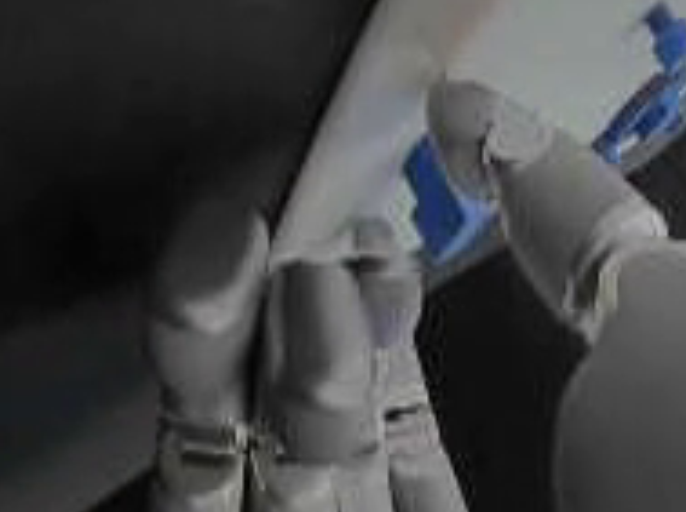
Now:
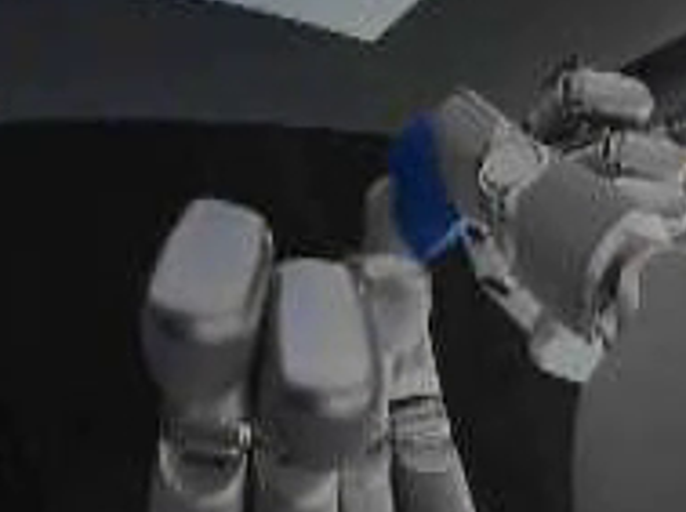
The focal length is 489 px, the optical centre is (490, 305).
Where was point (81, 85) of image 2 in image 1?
[460, 266]
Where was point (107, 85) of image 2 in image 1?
[474, 258]
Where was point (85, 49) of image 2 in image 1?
[480, 244]
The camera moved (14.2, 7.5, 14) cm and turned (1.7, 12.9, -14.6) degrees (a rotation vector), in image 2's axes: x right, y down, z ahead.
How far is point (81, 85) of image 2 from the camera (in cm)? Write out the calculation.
In image 1: (460, 266)
Lens distortion: too large to triangulate
Depth: about 21.6 cm
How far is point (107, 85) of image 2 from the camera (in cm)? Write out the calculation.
In image 1: (474, 258)
Lens distortion: too large to triangulate
Depth: about 23.0 cm
